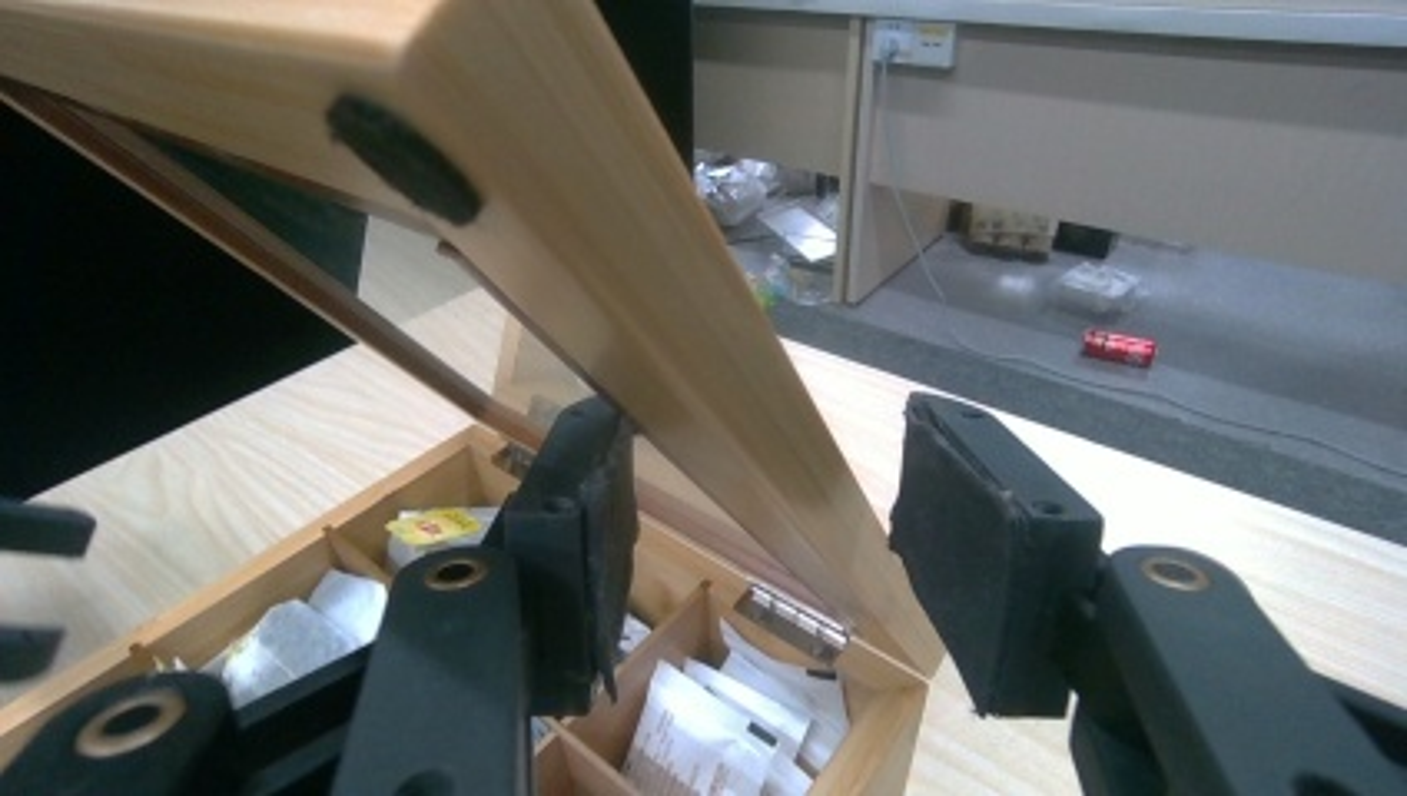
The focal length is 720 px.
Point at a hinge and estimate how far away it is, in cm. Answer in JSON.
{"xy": [798, 625], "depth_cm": 24.0}
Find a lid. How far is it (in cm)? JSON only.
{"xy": [456, 107], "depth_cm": 4.5}
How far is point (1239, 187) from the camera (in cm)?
127.5
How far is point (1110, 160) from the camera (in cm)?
137.3
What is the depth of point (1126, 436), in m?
1.40
